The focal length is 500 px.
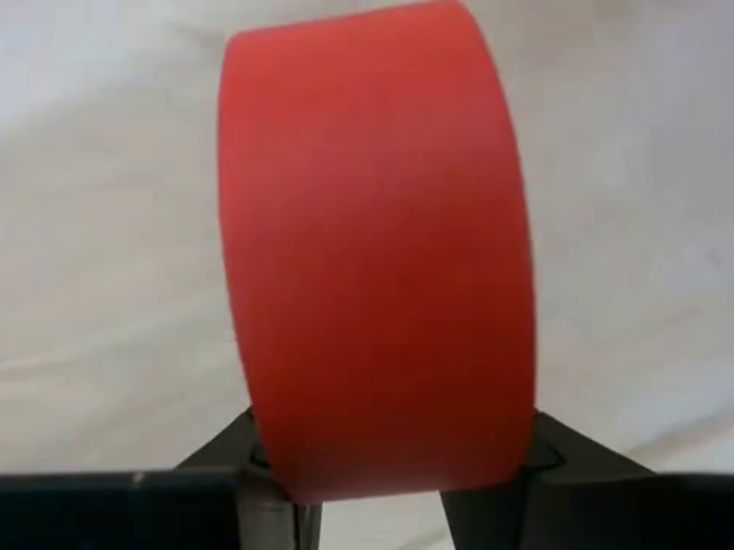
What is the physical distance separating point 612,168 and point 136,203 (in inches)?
5.85

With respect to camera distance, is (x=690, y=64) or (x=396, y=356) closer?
(x=396, y=356)

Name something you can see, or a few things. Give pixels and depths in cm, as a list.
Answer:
- red tape roll (378,251): 5.5 cm

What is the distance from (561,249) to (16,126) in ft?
0.564

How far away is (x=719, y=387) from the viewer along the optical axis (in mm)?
188

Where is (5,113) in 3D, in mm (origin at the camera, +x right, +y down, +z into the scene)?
(-104, -47, 134)

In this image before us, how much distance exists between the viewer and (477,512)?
7.4 cm

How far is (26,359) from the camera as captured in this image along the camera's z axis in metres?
0.151

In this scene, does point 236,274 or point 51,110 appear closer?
point 236,274

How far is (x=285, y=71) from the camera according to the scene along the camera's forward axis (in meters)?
0.061

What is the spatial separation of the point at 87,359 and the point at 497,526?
13.9 centimetres

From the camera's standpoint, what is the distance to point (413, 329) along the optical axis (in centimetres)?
5.6

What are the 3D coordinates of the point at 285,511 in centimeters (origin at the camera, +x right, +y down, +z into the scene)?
(-0.9, 2.7, 5.5)

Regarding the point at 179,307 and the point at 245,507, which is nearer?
the point at 245,507

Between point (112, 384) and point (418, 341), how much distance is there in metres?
0.139

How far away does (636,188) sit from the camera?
6.51 inches

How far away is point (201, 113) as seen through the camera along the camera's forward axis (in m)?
0.141

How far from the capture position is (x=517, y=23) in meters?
0.148
